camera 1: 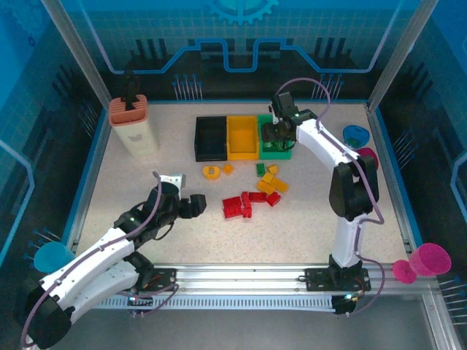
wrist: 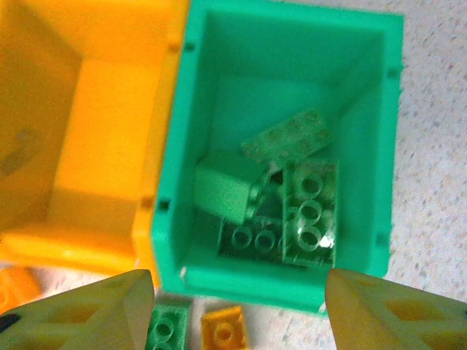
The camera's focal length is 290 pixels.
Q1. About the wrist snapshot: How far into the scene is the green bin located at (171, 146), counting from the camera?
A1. 152 mm

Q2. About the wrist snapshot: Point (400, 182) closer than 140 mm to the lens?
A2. Nope

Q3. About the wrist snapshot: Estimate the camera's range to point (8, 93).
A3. 179 mm

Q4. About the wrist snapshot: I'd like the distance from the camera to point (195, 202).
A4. 197 mm

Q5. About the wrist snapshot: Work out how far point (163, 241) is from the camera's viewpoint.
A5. 147 mm

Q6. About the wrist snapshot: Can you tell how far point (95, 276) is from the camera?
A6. 225 mm

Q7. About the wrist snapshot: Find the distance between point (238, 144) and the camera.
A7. 227 mm

